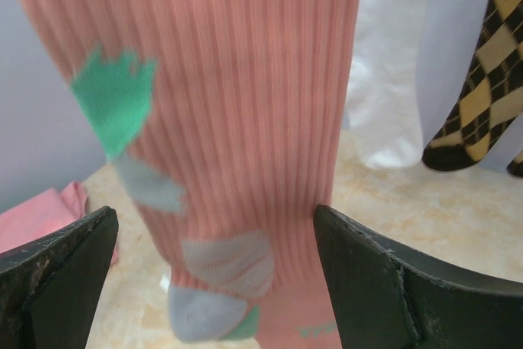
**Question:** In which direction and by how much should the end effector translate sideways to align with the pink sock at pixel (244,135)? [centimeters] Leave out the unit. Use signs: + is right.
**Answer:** 1.1

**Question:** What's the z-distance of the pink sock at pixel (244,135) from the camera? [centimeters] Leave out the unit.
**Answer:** 11.4

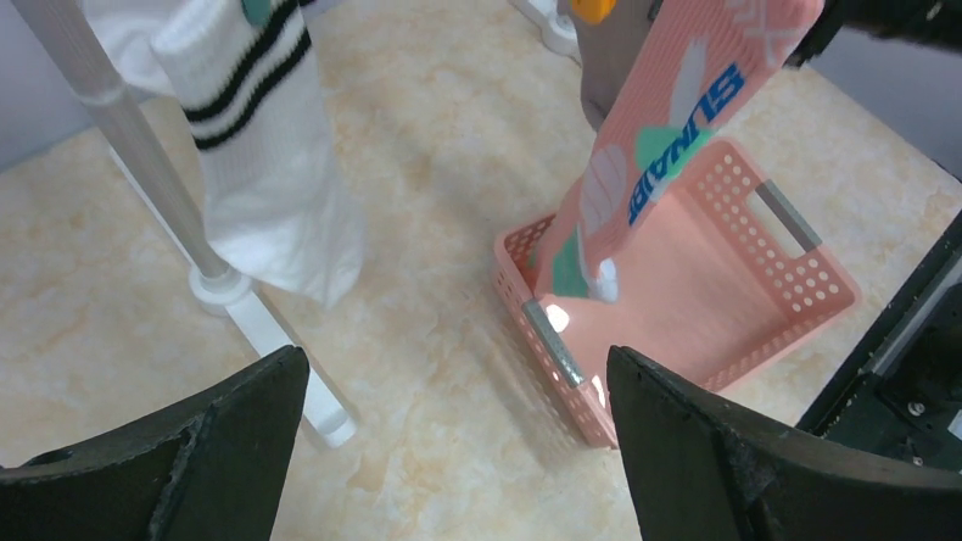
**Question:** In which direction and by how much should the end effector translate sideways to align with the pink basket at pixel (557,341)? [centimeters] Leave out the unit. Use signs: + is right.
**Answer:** 8.3

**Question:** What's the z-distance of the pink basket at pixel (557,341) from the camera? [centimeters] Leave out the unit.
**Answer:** 42.8

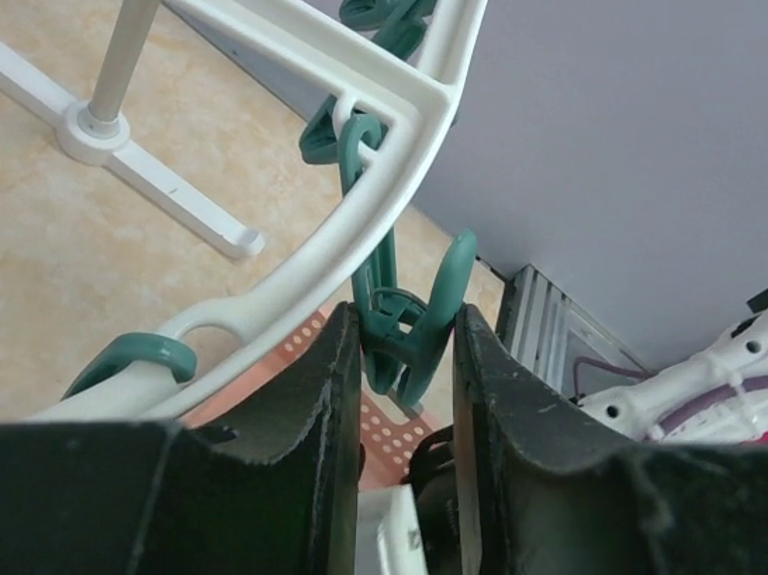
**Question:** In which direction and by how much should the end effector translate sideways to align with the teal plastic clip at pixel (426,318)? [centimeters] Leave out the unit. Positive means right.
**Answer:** 0.4

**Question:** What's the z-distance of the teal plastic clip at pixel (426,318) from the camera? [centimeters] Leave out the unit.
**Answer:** 13.3

